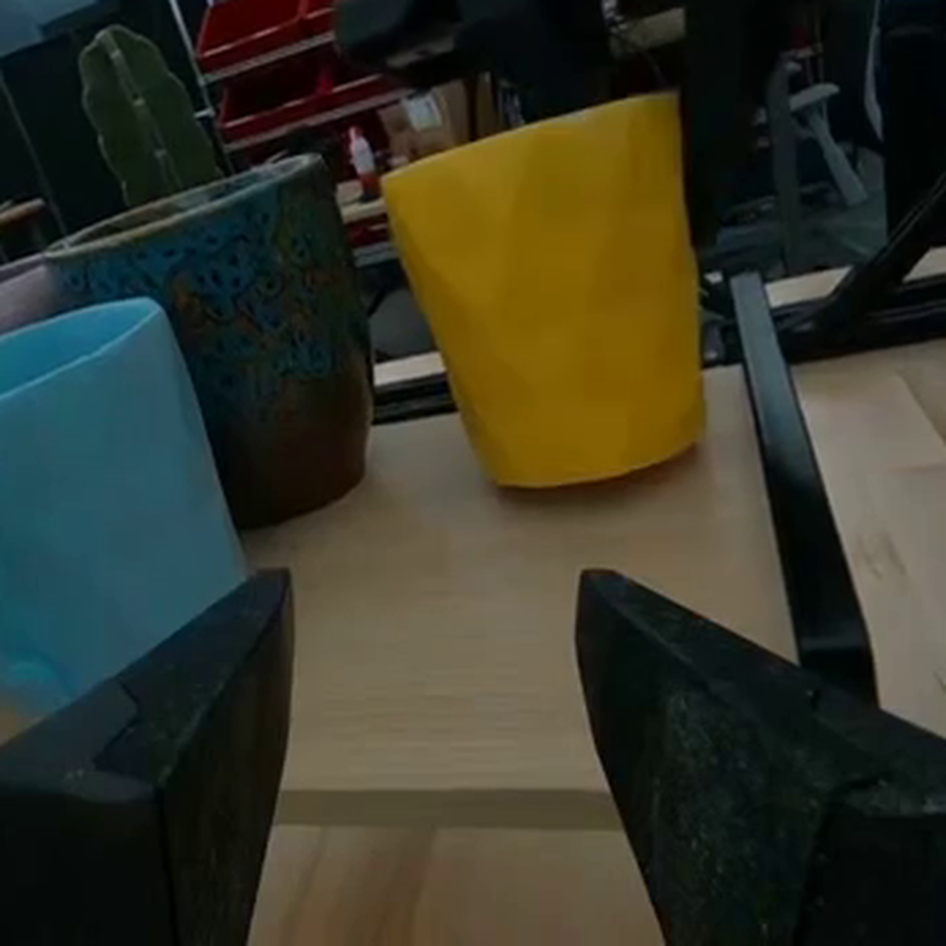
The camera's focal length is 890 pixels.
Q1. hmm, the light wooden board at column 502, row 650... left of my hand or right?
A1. right

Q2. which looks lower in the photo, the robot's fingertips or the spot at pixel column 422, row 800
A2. the spot at pixel column 422, row 800

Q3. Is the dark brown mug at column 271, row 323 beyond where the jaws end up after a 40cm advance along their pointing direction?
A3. no

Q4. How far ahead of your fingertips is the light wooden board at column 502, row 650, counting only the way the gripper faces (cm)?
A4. ~8.8cm

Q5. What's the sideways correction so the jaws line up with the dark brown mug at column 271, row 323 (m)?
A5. 0.042m left

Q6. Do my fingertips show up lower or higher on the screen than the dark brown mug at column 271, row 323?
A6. lower

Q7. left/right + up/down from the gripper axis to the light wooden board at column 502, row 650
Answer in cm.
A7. 2.1cm right, 5.9cm down

